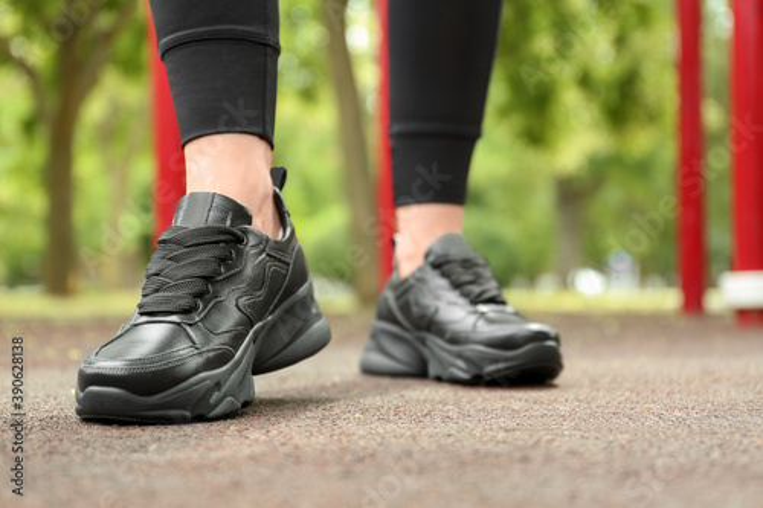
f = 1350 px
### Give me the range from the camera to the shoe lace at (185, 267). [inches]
It's about 41.0 inches away.

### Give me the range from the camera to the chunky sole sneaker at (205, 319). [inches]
It's about 41.0 inches away.

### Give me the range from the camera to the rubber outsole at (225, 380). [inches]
It's about 40.3 inches away.

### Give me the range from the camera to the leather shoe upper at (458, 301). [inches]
It's about 51.1 inches away.

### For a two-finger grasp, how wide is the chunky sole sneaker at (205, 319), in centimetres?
About 12.4 centimetres.

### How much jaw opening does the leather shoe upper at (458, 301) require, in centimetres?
It measures about 8.9 centimetres.

